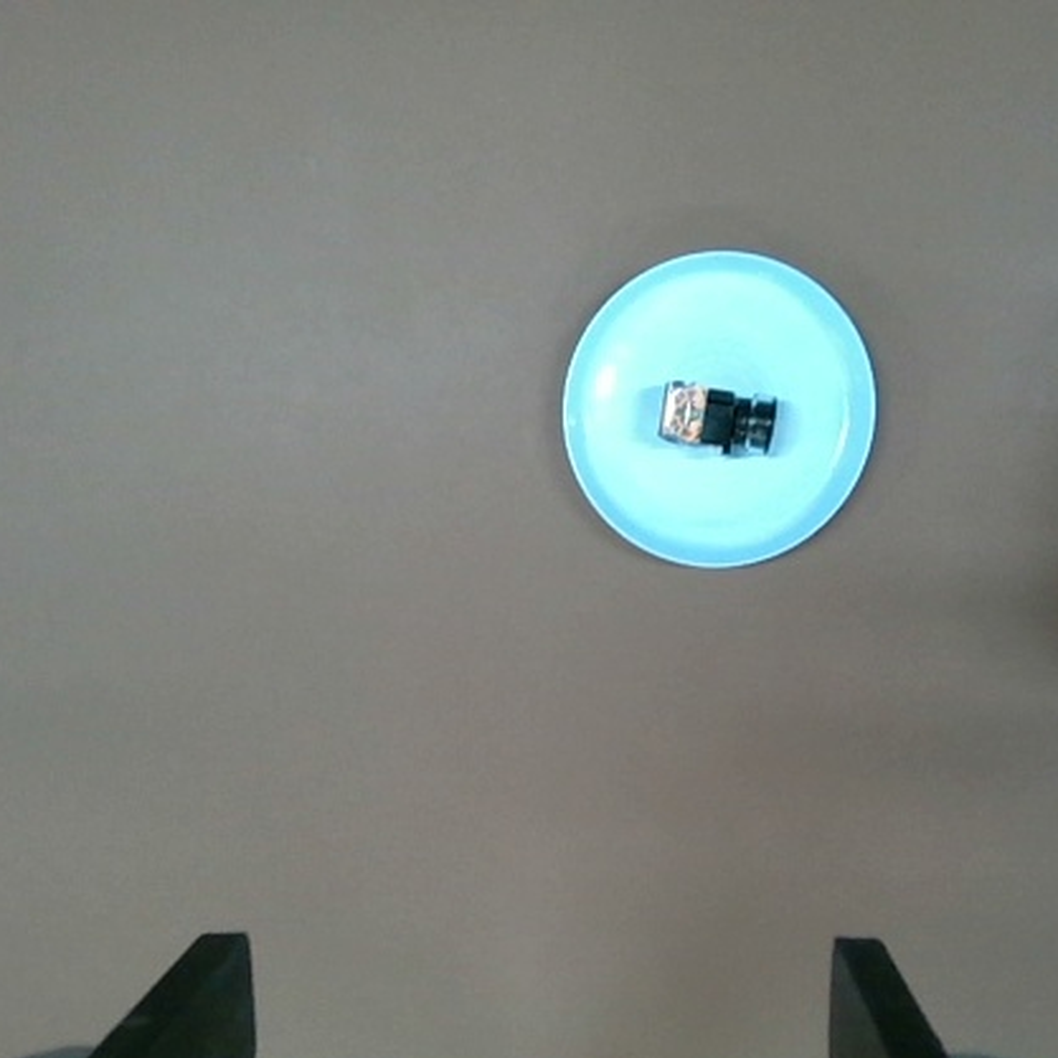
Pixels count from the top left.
Operator: To push the orange switch at (719, 414) aside, should the gripper travel along the right or left part of the frame?
(A) left (B) right
Robot: (B) right
Operator: Suppose a toy car drives from the orange switch at (719, 414) straight to the photo's right side. Does it have to cross the middle of the photo?
(A) yes (B) no
Robot: (B) no
